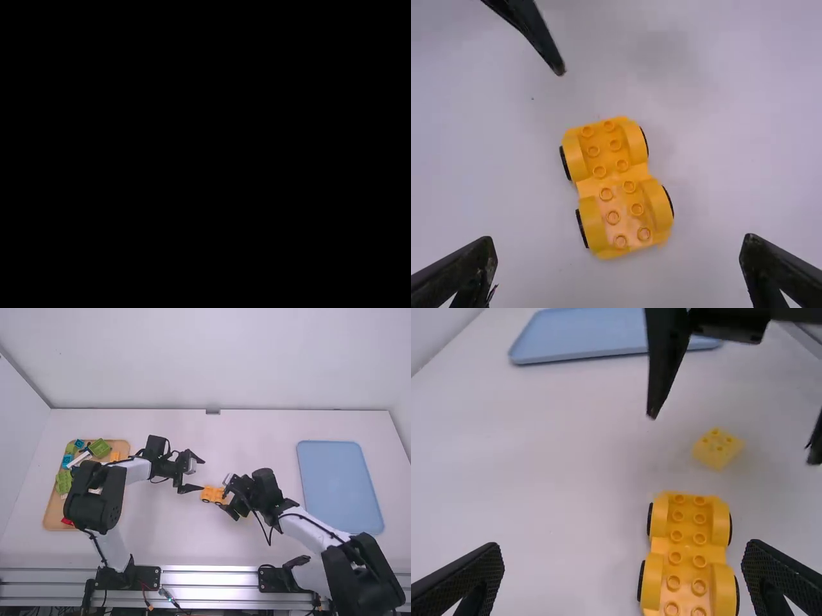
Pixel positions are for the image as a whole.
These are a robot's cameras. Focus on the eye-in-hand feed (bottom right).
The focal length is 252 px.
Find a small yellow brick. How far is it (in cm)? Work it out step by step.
Pixel: (717, 448)
Endpoints: (707, 465), (727, 432)
Size in the image = sqrt((727 - 707)**2 + (465 - 432)**2) = 39 px
True size ~ 4.0 cm
Depth = focal length * true size / size in the image = 252 * 4.0 / 39 = 25.8 cm
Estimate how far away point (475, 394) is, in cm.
38.6
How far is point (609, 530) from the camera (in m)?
0.214
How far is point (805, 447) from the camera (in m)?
0.256
